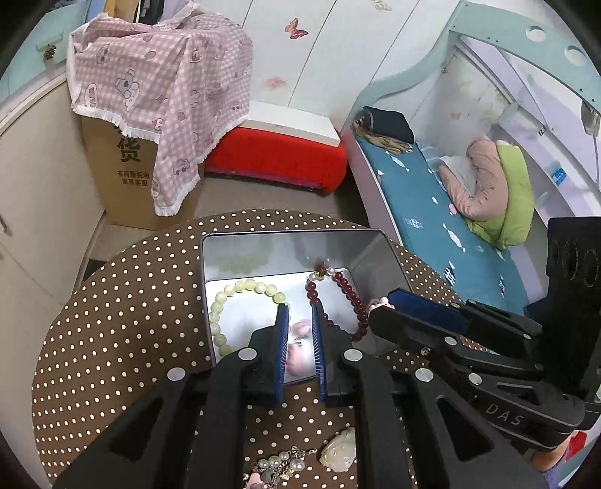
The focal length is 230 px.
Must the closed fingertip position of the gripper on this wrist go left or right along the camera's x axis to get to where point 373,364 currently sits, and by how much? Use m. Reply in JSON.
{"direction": "right", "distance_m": 0.026}

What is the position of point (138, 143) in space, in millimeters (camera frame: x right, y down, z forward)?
(-542, -362, 574)

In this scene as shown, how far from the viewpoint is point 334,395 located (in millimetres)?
66

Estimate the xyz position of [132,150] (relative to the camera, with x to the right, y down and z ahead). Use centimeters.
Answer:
(-58.2, -34.9, 59.2)

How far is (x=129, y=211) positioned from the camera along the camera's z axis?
32.40 inches

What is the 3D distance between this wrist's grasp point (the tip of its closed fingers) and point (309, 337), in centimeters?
6.7

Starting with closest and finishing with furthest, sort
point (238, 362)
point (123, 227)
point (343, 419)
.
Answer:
point (238, 362) < point (343, 419) < point (123, 227)

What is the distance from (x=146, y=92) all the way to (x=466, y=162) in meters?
1.626

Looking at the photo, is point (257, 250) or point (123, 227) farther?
point (123, 227)

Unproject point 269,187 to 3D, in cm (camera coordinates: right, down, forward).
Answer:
(-18.4, -37.8, 133.0)

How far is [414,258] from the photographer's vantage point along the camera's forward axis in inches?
11.40

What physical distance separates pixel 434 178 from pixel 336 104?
77.0cm

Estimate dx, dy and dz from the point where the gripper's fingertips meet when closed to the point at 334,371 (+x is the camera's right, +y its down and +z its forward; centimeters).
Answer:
(1.2, 0.8, -5.6)

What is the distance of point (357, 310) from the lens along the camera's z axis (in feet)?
0.696

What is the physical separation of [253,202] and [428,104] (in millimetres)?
1350

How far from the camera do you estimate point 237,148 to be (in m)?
1.061

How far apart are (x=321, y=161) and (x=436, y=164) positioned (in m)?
0.805

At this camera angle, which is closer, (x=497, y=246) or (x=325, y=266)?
(x=325, y=266)

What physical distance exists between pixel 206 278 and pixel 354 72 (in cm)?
142.9

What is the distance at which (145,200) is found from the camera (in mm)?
780

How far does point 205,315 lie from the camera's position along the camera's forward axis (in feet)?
0.376

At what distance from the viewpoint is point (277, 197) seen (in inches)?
51.51

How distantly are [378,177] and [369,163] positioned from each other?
12.2cm

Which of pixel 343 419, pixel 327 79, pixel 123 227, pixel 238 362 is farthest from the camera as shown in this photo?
pixel 327 79

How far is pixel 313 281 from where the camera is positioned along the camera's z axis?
0.217m

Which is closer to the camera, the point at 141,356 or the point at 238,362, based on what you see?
the point at 238,362

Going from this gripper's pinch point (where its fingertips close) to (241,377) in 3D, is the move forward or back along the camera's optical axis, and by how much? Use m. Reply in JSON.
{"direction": "back", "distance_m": 0.061}
